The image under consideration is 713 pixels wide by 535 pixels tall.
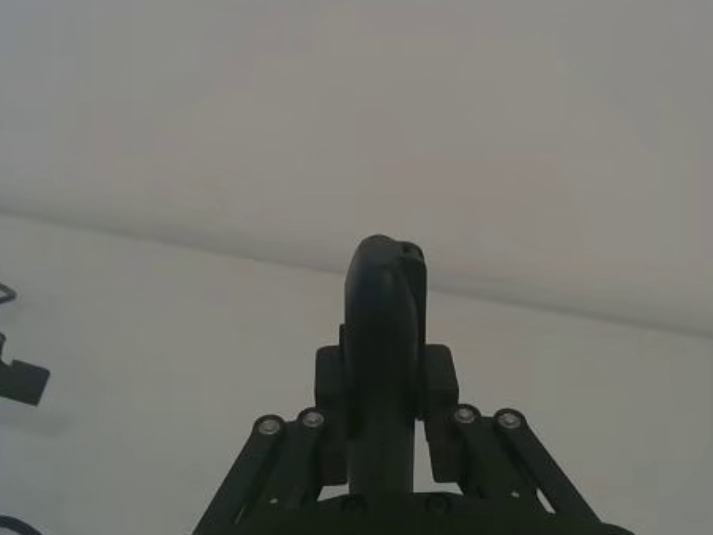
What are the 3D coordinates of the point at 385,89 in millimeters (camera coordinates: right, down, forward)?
(23, -140, 478)

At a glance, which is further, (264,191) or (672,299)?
(264,191)

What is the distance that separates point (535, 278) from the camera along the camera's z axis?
520 millimetres

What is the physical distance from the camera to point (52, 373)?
1.348 ft

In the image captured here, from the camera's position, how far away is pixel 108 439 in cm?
35.9

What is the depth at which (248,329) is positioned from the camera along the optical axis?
46.2cm

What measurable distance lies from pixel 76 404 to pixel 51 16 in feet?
1.167

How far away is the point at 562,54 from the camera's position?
0.428 meters

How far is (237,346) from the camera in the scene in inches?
17.42

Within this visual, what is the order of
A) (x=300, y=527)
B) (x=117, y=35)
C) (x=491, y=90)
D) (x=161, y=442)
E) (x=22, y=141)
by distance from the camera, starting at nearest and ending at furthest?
(x=300, y=527), (x=161, y=442), (x=491, y=90), (x=117, y=35), (x=22, y=141)

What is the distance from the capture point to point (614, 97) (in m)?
0.432

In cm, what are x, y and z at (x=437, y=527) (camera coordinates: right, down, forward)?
(1.4, 4.5, 10.9)

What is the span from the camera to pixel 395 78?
0.472m

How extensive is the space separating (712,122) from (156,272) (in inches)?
17.52

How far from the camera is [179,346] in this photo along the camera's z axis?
441mm

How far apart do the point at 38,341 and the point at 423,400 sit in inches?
14.62

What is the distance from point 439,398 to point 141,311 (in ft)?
1.224

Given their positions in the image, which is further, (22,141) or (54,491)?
(22,141)

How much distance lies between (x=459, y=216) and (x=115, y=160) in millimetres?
331

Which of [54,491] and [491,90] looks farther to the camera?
[491,90]

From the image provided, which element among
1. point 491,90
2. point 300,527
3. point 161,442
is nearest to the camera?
point 300,527

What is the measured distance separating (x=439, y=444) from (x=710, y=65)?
378 mm

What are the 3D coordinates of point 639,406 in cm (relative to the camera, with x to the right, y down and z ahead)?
(18.0, 8.8, 39.7)
